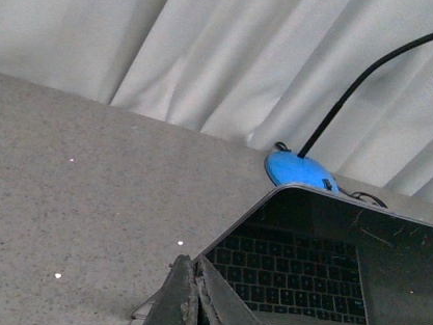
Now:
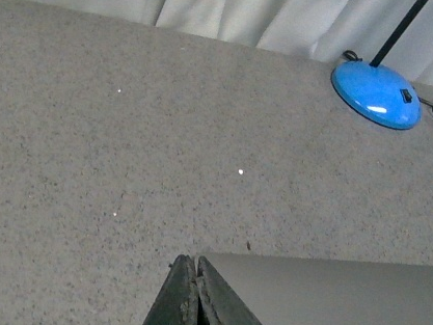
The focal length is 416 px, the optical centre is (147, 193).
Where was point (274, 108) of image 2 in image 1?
[213, 187]
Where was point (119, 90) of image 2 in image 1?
[72, 160]
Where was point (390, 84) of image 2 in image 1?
[314, 174]
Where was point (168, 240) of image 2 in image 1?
[108, 304]
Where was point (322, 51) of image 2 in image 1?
[257, 140]
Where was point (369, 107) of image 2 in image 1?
hidden
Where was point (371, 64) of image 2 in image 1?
[298, 156]
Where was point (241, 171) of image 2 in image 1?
[180, 243]
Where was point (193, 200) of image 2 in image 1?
[134, 267]
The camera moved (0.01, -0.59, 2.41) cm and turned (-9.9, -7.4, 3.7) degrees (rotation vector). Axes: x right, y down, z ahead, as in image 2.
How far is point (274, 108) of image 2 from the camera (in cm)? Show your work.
Match in image 1: (213, 187)
Lens distortion: small
Corrected for the turn = (213, 187) rotated by (9.9, 7.4, -3.7) degrees = (269, 107)
Parallax in x = 269 - 274 = -5 px, too small to triangulate
Depth: about 52.6 cm
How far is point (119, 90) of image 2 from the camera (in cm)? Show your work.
Match in image 1: (72, 160)
Lens distortion: small
Corrected for the turn = (72, 160) rotated by (9.9, 7.4, -3.7) degrees = (121, 90)
Parallax in x = 121 - 119 = 2 px, too small to triangulate
Depth: about 46.2 cm
